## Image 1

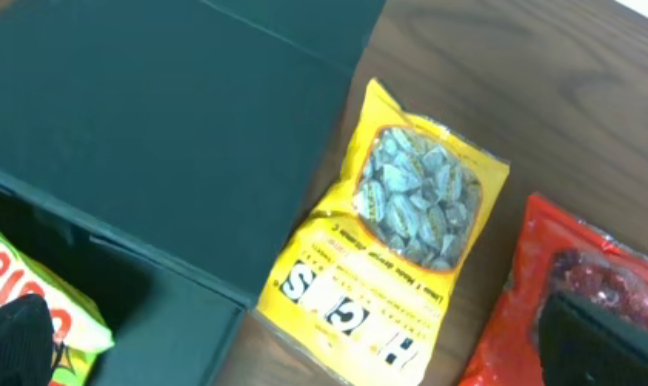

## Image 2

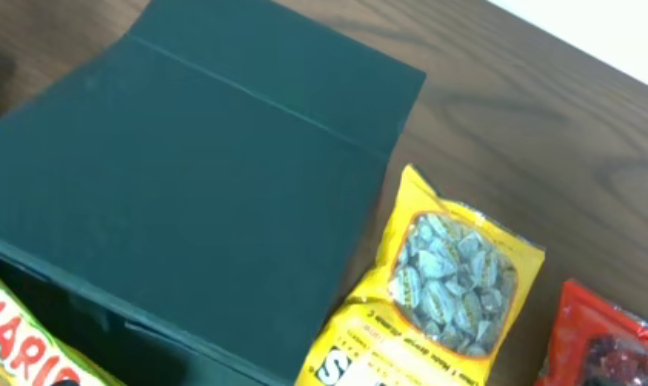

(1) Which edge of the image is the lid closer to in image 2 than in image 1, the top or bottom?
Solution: bottom
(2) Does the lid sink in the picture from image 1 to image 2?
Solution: yes
